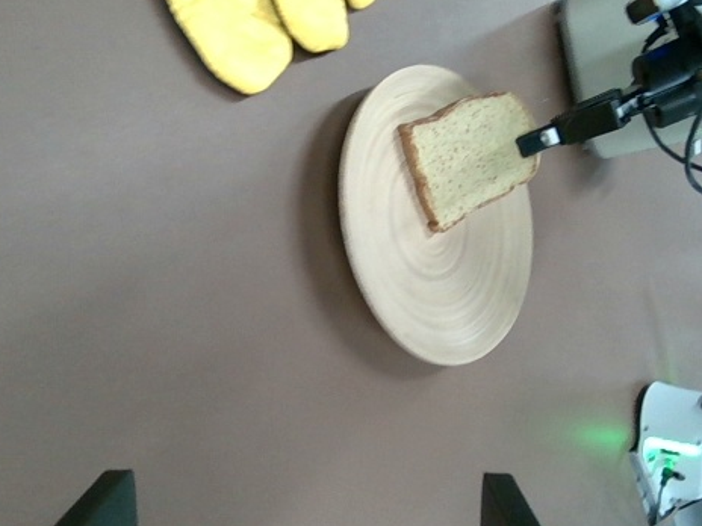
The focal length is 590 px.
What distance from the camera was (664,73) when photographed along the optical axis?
0.54 meters

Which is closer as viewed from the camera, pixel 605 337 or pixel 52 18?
pixel 52 18

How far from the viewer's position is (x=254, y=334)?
0.47 meters

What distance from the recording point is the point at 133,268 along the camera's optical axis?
407 mm

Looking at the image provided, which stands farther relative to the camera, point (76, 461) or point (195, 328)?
point (195, 328)

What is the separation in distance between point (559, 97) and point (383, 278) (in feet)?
1.62

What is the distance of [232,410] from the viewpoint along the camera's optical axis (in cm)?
44.9

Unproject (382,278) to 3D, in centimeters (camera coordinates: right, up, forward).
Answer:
(2.9, -1.5, 54.8)

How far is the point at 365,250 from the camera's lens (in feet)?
1.75

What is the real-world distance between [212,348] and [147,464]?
94 millimetres

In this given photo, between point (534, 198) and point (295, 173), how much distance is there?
0.41 metres

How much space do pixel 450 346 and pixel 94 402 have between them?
1.125 feet

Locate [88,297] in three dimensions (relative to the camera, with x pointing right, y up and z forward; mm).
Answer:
(-173, -23, 383)

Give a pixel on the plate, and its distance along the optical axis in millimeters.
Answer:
[453, 293], 626 millimeters

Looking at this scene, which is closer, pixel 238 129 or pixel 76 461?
pixel 76 461

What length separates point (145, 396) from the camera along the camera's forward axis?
404 mm

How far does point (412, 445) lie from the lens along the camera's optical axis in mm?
588

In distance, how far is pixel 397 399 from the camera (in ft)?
1.90
